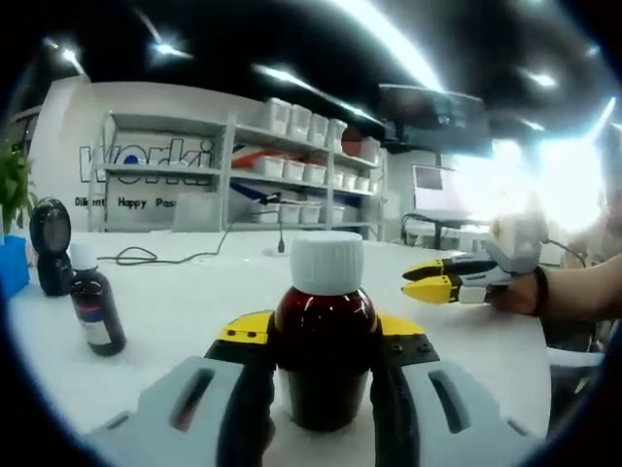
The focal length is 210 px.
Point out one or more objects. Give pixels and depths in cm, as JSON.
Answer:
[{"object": "medicine bottle", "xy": [326, 350], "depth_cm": 7.5}]

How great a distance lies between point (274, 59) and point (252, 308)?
3.22 metres

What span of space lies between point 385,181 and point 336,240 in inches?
164.77

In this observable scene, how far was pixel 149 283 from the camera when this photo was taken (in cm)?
24.6

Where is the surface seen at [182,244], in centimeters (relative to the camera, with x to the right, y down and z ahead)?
(-44.1, 4.9, 56.8)

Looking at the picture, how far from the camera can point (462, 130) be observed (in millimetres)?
734

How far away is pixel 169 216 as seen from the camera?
199.5cm

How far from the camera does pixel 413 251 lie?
698 mm

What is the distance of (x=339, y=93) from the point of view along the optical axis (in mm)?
3202

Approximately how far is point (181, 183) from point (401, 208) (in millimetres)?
4085

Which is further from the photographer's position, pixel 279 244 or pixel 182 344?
pixel 279 244

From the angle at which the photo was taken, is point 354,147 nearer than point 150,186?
No

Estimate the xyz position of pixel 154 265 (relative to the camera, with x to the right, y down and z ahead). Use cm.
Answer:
(-35.3, 7.6, 33.8)

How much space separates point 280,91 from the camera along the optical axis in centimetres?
275.4

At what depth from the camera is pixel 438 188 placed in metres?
0.86

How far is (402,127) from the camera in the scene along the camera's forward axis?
840 millimetres

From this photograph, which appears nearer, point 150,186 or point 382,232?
point 150,186

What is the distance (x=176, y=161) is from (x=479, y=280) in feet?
9.03
